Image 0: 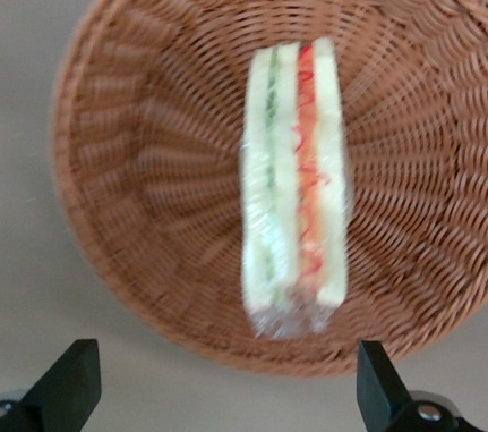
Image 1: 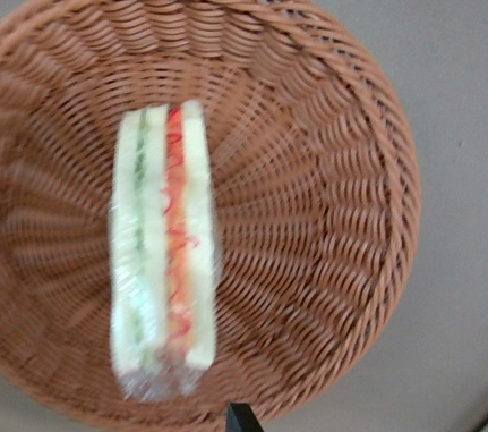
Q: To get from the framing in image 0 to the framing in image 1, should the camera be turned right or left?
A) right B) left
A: A)
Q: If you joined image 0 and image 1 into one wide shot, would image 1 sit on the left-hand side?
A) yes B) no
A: B)
